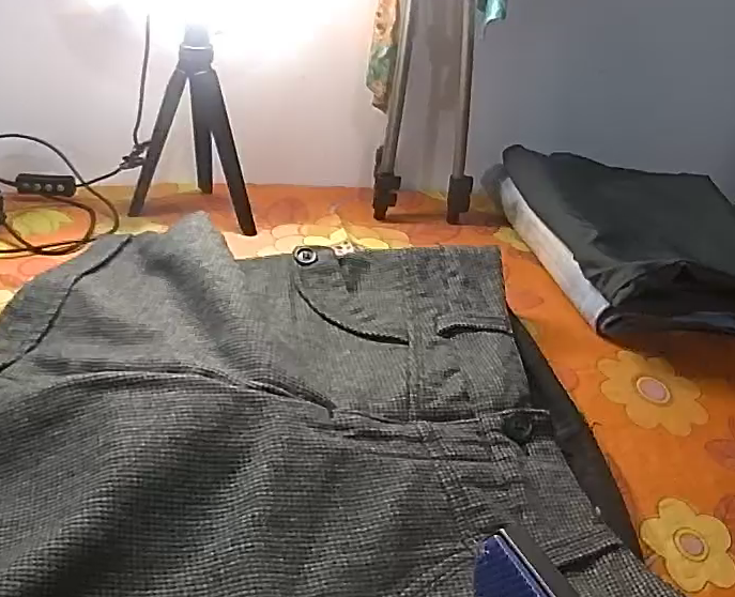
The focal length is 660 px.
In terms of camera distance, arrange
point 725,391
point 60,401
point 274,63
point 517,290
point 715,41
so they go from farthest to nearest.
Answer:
point 715,41
point 274,63
point 517,290
point 725,391
point 60,401

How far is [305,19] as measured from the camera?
642 mm

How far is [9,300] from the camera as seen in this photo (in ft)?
1.53

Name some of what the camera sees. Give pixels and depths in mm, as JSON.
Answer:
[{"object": "grey pants", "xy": [190, 552], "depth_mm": 276}]

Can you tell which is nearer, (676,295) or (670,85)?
(676,295)

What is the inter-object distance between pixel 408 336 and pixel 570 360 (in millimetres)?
141

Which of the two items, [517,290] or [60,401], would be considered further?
[517,290]

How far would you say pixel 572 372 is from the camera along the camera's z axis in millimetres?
486

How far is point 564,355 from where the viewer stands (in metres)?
0.51

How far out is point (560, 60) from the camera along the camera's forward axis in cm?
72.9

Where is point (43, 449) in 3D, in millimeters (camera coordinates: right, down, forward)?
(-160, 76, 295)

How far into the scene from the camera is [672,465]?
1.344ft

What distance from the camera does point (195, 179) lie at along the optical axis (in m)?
0.70

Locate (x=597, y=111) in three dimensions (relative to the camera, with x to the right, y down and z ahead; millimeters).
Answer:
(298, -231, 774)

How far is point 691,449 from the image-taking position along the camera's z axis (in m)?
0.43

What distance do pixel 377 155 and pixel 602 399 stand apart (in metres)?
0.39

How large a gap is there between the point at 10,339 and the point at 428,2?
0.53 meters
